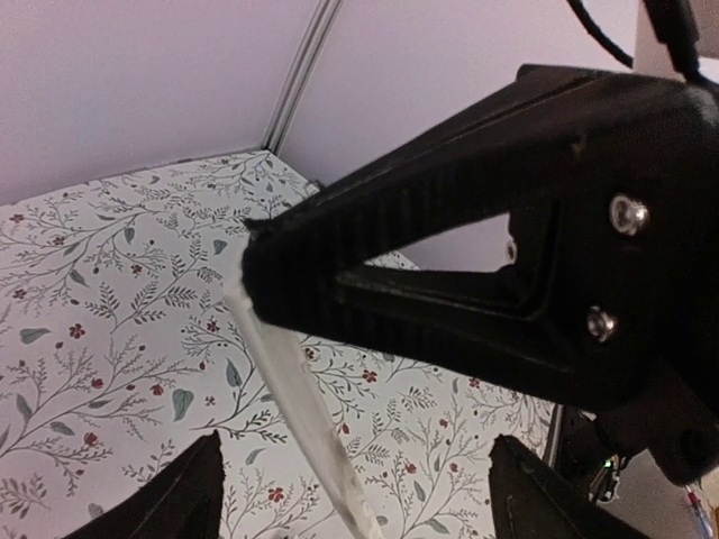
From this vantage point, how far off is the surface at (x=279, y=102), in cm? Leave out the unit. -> 72.2
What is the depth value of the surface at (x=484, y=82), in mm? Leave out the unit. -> 547
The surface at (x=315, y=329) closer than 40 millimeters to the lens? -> No.
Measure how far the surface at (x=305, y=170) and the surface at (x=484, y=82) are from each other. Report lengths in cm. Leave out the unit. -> 40.3
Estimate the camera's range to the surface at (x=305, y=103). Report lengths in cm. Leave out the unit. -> 72.6
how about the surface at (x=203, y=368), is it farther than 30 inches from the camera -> No.
